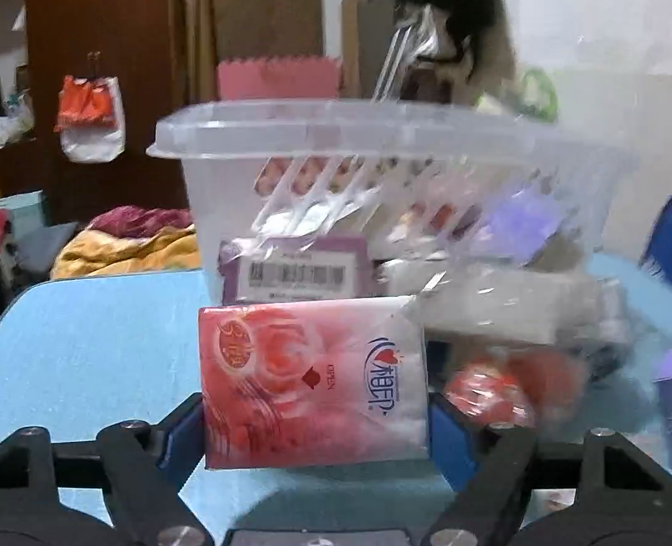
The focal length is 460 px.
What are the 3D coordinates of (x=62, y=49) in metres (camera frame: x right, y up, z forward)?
(-1.348, 1.148, 1.830)

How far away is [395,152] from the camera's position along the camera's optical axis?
0.194 metres

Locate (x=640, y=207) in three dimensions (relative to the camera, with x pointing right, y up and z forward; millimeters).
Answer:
(624, 142, 792)

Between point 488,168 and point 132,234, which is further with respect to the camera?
point 132,234

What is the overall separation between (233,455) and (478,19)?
1387mm

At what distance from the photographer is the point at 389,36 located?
81.83 inches

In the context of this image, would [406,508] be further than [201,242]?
No

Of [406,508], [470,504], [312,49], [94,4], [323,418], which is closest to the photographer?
[470,504]

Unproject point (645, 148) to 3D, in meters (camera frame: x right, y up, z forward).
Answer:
(0.620, 0.257, 0.750)

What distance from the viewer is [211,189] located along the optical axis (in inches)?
8.04

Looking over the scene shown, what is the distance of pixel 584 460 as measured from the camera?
0.261 feet

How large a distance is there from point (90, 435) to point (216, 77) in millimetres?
2621

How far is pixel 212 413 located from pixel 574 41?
1.133m

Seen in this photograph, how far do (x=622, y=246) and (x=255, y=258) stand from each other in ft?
3.080

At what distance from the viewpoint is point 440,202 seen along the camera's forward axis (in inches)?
8.71

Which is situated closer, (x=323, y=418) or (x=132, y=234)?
(x=323, y=418)

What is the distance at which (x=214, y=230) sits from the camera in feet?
0.711

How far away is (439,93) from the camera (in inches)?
60.35

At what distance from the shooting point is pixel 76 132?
197.8cm

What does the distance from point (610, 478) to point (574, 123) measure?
3.575ft

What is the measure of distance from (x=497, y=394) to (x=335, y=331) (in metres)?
0.076

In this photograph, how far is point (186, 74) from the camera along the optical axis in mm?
2270

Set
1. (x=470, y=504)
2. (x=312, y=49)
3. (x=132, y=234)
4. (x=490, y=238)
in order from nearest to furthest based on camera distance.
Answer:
(x=470, y=504)
(x=490, y=238)
(x=132, y=234)
(x=312, y=49)
